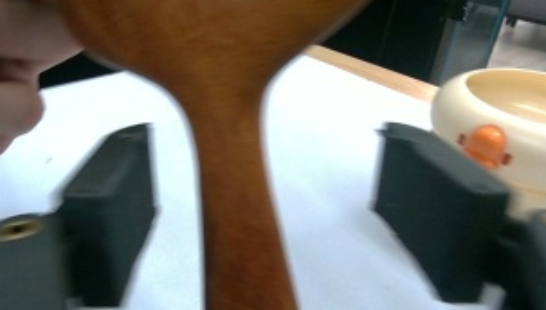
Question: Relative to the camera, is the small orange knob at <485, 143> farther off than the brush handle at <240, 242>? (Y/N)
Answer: Y

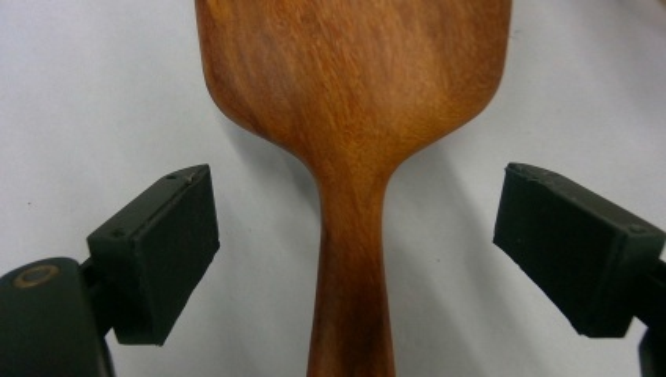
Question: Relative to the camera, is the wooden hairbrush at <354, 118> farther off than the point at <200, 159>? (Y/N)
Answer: N

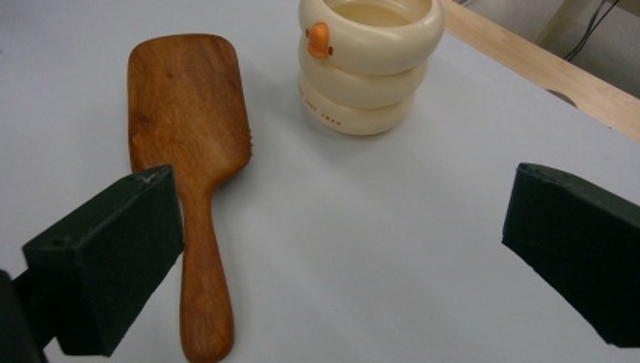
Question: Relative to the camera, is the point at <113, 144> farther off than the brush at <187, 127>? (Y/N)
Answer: Y

